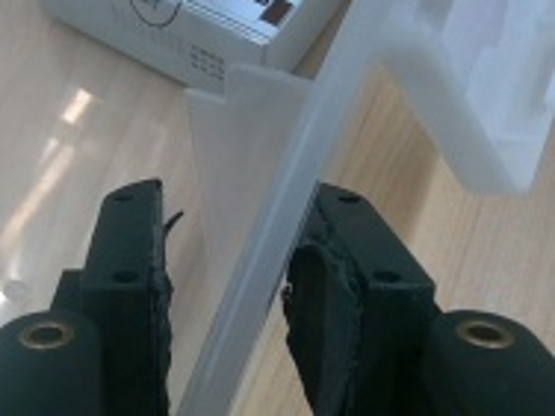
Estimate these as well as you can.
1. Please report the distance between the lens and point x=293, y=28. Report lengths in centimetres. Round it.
That's 18 centimeters.
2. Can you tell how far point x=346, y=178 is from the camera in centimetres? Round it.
About 20 centimeters from the camera.
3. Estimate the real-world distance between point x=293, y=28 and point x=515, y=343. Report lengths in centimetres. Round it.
About 13 centimeters, straight-line.
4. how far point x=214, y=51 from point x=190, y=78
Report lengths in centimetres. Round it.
approx 2 centimeters
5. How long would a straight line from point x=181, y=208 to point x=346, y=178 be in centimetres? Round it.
Straight line: 5 centimeters.
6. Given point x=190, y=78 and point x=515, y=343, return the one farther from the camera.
Point x=190, y=78.
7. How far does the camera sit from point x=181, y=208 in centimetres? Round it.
Around 19 centimeters.
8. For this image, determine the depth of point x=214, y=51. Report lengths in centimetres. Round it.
Somewhere near 19 centimeters.
